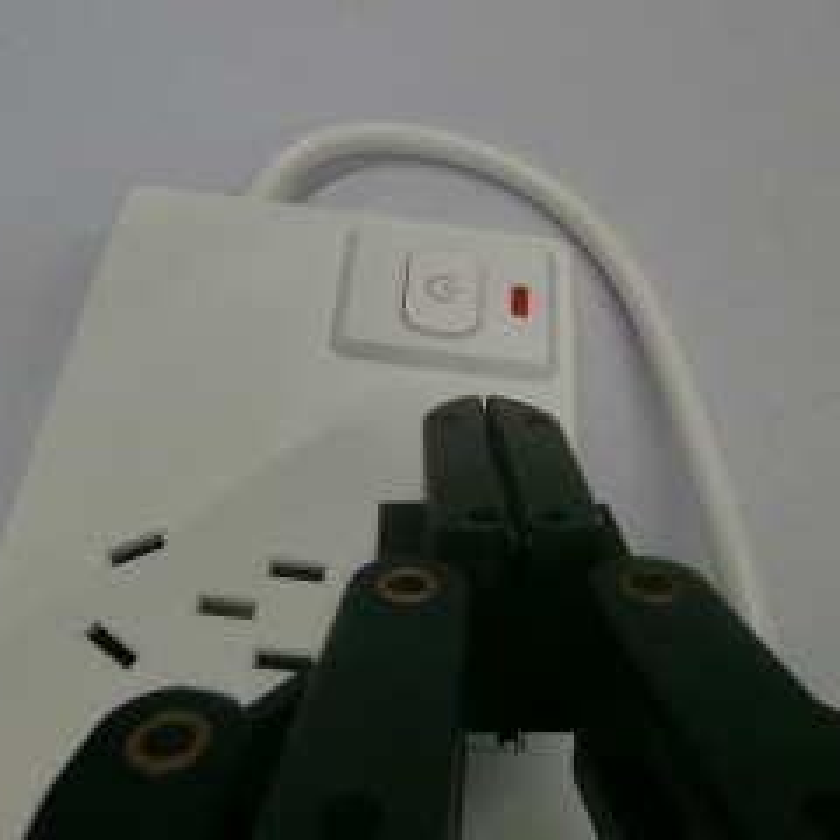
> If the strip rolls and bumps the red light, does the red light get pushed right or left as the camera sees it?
Right
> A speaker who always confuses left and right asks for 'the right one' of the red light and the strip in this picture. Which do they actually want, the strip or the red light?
The strip
